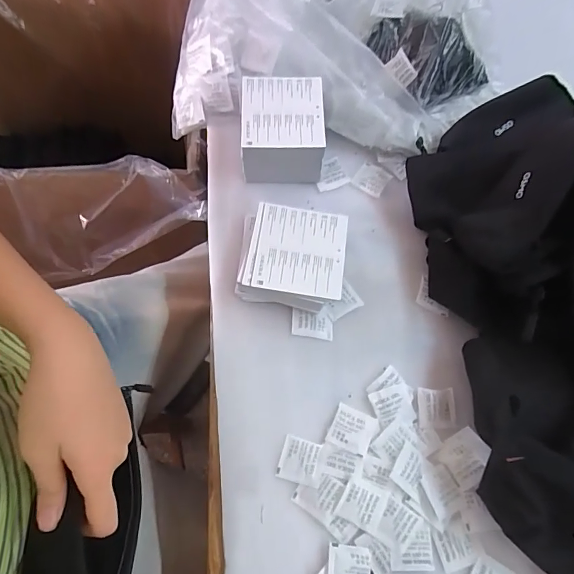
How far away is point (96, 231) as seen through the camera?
0.741 meters

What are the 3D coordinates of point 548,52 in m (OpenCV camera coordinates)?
(0.429, -0.381, 0.750)

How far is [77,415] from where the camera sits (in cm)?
26.1

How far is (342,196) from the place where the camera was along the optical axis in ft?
1.689

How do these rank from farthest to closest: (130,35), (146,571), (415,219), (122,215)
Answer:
(130,35)
(122,215)
(415,219)
(146,571)

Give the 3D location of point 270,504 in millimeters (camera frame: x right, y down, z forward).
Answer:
(-15, 200, 368)

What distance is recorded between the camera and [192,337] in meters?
0.548

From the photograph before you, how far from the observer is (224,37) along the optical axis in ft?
1.660

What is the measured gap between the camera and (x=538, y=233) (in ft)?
1.317

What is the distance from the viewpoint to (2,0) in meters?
0.911

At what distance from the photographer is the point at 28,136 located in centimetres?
116.0

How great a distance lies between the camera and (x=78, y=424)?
0.854 ft

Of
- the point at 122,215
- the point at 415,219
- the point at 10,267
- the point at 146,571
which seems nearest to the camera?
the point at 10,267

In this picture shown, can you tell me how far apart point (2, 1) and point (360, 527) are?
3.890ft

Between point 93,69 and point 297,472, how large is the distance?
43.76 inches

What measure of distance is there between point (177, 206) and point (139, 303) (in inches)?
10.80

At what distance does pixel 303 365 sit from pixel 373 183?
247 mm

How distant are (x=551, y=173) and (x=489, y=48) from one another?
10.60 inches

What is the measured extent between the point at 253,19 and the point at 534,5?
49.9 cm

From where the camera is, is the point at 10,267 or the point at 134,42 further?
the point at 134,42

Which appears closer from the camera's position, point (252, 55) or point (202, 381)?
point (252, 55)

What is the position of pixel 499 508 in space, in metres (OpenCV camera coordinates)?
(0.175, 0.184, 0.341)

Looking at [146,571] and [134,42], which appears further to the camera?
[134,42]
